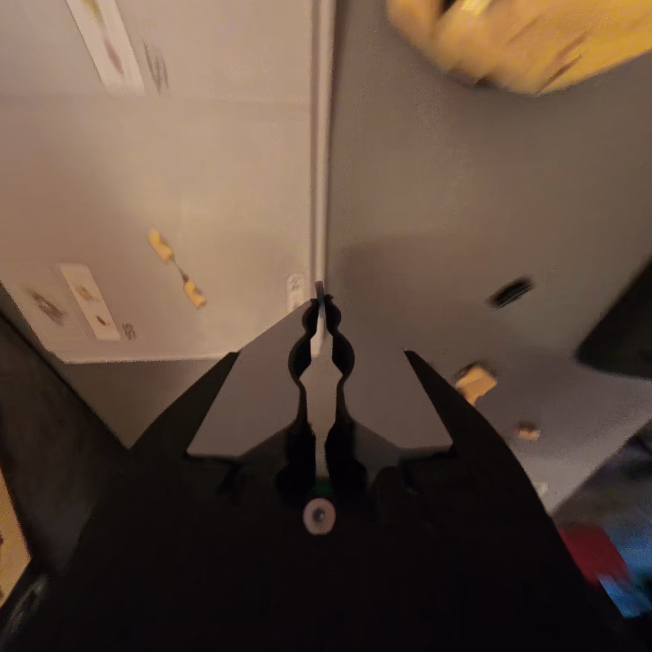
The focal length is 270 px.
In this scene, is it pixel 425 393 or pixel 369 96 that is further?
pixel 369 96

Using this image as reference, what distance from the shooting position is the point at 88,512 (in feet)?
0.72

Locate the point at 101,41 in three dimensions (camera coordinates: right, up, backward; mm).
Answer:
(-85, 108, -104)

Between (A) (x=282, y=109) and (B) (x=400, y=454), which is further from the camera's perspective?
(A) (x=282, y=109)

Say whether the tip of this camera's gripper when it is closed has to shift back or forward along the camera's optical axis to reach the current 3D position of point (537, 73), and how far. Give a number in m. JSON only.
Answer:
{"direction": "back", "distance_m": 0.046}

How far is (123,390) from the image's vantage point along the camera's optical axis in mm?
223

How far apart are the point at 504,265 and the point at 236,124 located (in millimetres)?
179

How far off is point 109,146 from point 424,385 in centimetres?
17.3

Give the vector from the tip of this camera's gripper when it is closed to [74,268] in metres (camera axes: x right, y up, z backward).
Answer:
(-0.149, 0.020, -0.009)

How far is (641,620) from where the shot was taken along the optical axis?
6.939ft

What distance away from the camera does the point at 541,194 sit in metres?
0.16

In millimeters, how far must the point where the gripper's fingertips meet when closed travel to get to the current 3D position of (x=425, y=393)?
85

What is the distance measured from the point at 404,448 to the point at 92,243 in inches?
7.50

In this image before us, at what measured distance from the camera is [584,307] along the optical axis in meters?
0.21

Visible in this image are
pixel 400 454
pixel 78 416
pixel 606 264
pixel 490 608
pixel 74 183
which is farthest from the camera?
pixel 78 416

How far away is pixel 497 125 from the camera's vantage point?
0.14 meters

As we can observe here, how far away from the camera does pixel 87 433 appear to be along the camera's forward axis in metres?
0.23

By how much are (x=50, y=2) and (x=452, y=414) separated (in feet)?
0.62

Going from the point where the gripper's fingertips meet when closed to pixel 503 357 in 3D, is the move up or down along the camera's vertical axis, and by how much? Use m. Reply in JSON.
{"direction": "down", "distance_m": 0.041}

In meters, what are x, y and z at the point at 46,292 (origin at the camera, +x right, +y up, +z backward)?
(-0.173, 0.021, -0.169)

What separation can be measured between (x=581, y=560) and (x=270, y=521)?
11.127 ft

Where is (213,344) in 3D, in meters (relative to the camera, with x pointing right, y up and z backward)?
(-0.082, -0.013, -0.200)

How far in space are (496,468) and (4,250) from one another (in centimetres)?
24.8

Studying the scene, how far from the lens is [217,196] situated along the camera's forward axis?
0.14 metres

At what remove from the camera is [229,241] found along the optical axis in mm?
159

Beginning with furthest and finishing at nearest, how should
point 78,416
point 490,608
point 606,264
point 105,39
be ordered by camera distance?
point 78,416 > point 606,264 > point 105,39 > point 490,608

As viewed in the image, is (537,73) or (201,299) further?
(201,299)
